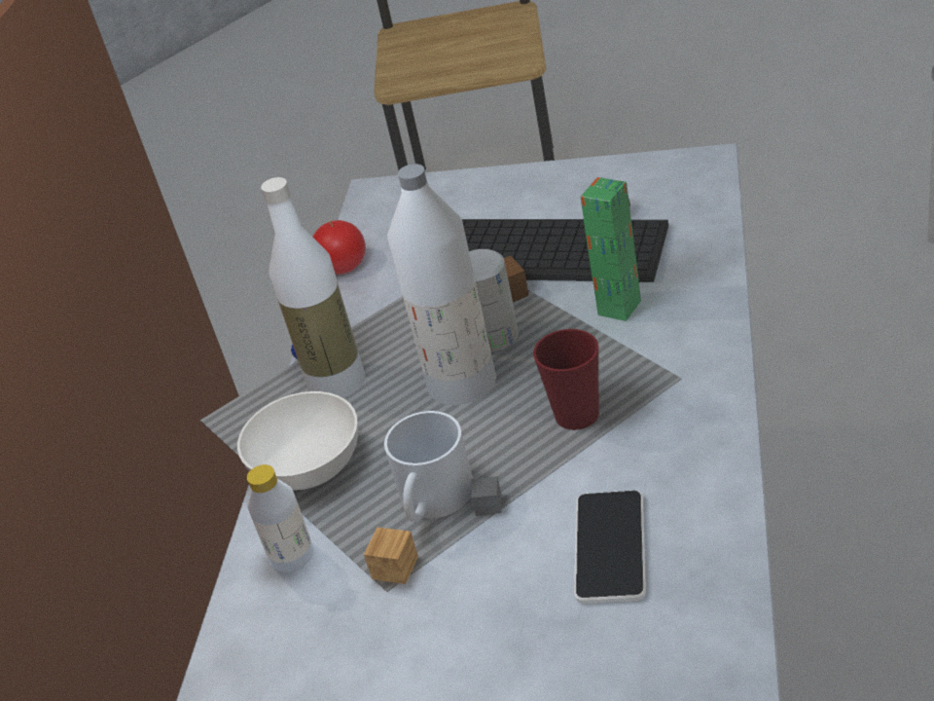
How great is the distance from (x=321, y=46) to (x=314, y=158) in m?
0.79

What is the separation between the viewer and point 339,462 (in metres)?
1.52

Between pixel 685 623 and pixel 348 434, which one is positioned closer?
pixel 685 623

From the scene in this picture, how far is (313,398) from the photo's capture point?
5.278 feet

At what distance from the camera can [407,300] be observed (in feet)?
5.08

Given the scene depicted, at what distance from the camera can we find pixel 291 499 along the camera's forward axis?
141.8 centimetres

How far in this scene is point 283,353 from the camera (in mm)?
3321

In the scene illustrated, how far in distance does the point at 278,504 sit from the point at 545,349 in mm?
361

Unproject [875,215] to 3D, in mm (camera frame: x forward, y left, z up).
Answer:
(3322, -1028, 340)

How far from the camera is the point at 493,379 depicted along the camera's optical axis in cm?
163.9

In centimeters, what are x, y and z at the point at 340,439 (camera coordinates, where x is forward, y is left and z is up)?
(159.6, 15.4, -10.8)

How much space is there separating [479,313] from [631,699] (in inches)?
20.28

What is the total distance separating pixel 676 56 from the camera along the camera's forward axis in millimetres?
4154

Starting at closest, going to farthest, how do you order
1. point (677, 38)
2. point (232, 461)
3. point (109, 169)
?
point (109, 169) < point (232, 461) < point (677, 38)

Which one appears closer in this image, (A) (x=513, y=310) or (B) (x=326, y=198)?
(A) (x=513, y=310)

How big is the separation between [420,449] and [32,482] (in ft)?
1.81

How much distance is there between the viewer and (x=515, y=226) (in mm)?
1879
